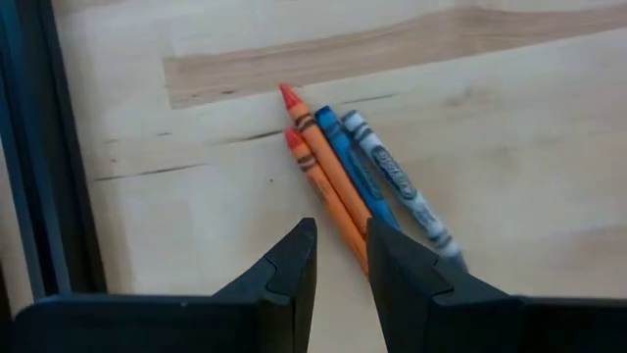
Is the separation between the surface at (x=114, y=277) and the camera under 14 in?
Yep.
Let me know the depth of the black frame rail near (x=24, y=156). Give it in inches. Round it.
About 5 in.
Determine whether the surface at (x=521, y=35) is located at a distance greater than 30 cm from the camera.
Nope.
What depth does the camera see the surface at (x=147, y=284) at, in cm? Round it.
About 16 cm.
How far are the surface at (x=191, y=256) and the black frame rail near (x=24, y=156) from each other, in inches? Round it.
About 3 in.
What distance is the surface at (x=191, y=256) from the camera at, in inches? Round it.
About 6 in.
